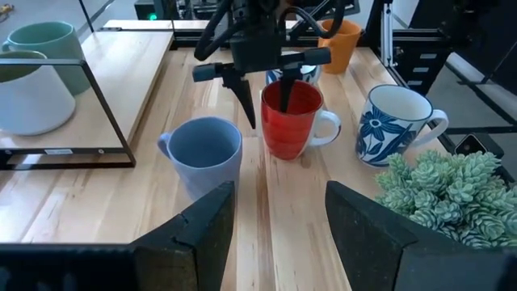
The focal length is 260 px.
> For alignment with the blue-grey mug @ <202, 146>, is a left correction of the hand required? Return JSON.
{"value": true}
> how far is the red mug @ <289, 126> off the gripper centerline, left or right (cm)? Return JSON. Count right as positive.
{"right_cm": 2.9}
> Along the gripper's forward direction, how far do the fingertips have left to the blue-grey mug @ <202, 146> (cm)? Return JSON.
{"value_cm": 24.6}
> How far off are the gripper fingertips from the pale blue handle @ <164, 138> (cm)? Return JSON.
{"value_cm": 26.6}
